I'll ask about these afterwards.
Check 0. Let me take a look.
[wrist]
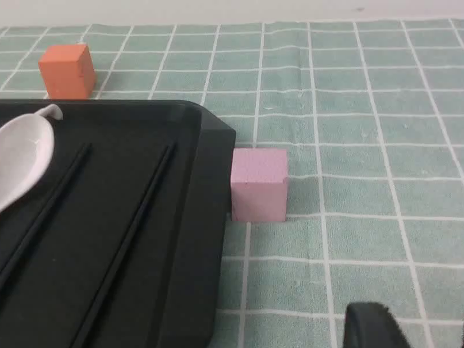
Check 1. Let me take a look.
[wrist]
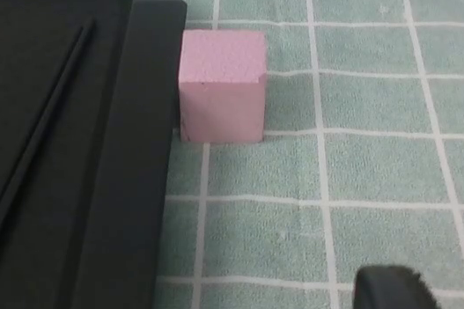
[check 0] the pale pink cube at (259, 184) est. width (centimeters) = 3
